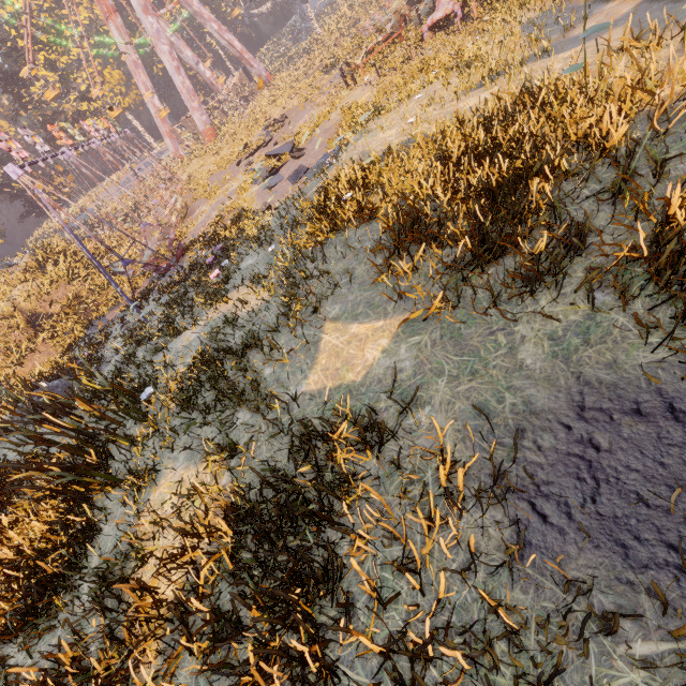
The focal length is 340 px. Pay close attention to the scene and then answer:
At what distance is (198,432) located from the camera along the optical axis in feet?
17.3

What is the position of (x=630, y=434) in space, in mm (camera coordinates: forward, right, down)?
(2537, 2129, 678)

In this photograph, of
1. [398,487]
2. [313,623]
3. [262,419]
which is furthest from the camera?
[262,419]

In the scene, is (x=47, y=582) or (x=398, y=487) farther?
(x=47, y=582)

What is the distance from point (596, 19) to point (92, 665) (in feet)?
45.8

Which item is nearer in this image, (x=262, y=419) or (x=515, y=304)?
(x=515, y=304)

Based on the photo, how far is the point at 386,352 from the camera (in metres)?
4.27

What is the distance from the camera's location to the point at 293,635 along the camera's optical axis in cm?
286

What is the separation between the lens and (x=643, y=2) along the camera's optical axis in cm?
685

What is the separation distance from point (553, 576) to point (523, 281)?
8.93 feet

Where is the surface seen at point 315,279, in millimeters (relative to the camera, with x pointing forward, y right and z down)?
(5730, -457, -1066)

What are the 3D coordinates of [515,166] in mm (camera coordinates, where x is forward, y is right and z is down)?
(4688, 2351, -2410)

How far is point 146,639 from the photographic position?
11.4 feet

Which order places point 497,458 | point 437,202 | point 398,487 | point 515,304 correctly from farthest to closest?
1. point 437,202
2. point 515,304
3. point 398,487
4. point 497,458

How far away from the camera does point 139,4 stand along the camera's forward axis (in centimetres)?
3625

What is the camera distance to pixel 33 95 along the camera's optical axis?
43094 millimetres

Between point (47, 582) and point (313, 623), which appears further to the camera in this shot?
point (47, 582)

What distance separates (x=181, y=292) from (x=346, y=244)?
29.7 feet

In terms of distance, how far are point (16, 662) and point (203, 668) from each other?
3.49 metres

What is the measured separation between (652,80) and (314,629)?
7.26 metres

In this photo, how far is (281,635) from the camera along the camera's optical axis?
114 inches

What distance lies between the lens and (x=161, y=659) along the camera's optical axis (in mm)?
3332

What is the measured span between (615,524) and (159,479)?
5398 millimetres
